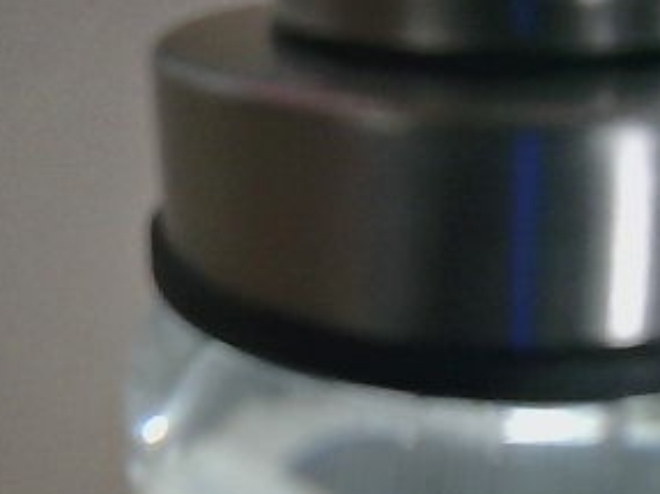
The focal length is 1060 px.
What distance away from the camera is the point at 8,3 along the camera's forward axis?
0.32 metres

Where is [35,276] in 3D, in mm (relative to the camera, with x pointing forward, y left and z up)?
(387, 106, -11)

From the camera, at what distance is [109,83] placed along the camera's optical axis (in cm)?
38.5

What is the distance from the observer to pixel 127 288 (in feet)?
1.49

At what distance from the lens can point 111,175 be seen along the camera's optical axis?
0.41 meters

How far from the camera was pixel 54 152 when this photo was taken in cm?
36.9

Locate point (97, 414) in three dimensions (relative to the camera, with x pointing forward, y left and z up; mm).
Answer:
(470, 103, -74)

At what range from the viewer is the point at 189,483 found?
33.6cm

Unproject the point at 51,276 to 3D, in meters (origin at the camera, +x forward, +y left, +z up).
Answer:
(0.396, 0.103, -0.011)

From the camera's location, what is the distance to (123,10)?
1.232ft

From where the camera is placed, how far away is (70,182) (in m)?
0.39

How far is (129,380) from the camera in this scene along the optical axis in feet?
1.59
